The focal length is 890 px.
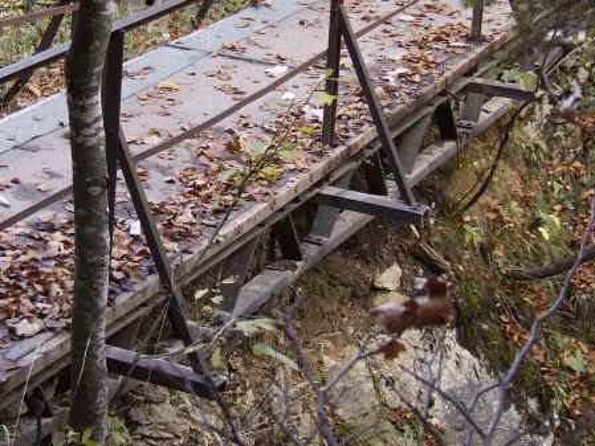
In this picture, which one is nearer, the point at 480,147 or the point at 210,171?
the point at 210,171

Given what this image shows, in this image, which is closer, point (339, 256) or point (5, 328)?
point (5, 328)

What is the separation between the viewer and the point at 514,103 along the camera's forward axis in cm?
791

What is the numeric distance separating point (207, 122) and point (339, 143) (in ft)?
3.50

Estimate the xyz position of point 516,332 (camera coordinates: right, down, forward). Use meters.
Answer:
(1.74, 0.88, 7.09)

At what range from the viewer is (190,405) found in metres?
4.85

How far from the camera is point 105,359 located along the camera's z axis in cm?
367

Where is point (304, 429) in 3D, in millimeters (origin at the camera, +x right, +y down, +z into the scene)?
(40, 1257, 5396)

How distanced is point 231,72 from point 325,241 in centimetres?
159

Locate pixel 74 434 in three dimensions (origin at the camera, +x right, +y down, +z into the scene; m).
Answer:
(-0.94, 0.90, 3.74)

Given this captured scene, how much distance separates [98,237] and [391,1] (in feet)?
17.6

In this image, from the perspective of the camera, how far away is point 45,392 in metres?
3.90

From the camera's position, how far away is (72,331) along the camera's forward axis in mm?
3556

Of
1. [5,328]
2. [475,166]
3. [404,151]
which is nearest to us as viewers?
[5,328]

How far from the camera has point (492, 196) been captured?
7.81 metres

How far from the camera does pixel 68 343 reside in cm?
375

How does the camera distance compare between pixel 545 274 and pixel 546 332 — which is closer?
pixel 545 274

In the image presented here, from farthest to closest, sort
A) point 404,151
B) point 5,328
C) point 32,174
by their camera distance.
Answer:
point 404,151 → point 32,174 → point 5,328

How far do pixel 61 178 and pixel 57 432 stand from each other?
1493 mm

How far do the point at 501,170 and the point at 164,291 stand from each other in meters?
4.64

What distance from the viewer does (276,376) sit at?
5.39m

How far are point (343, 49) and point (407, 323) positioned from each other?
5.46 meters

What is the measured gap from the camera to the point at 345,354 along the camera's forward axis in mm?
5928
